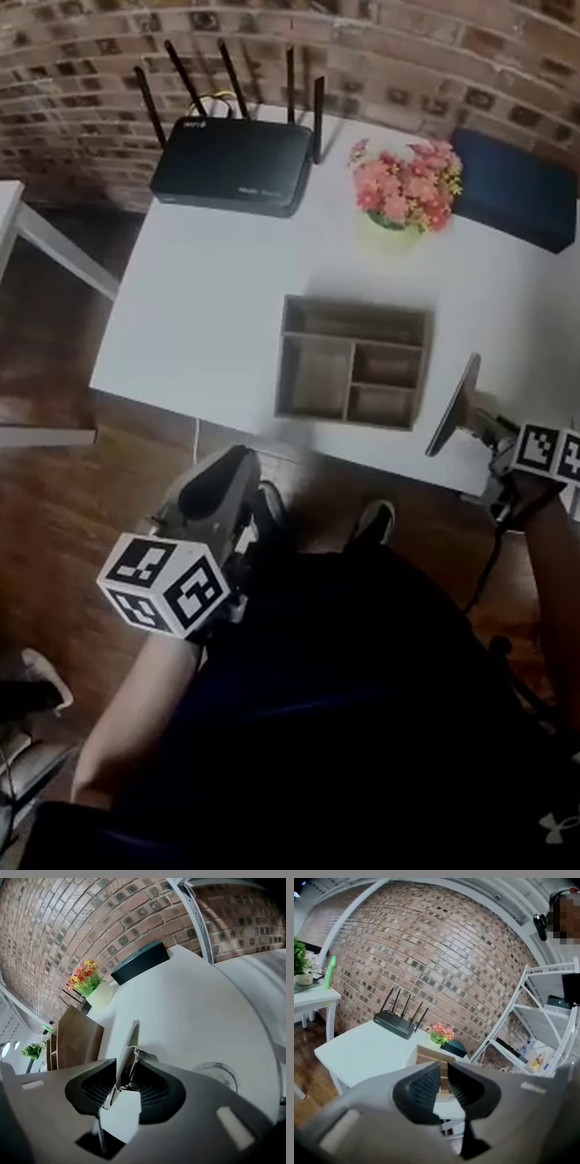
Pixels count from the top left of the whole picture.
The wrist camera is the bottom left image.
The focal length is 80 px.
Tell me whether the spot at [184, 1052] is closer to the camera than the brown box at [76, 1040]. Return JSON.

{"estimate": true}

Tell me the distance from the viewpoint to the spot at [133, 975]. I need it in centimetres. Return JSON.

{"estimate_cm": 31.8}

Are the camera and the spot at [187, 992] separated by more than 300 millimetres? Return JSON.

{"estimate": false}

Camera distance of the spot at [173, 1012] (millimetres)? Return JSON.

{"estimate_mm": 145}

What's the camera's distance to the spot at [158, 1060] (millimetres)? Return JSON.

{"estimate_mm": 116}

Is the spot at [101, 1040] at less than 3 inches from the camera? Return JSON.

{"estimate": false}

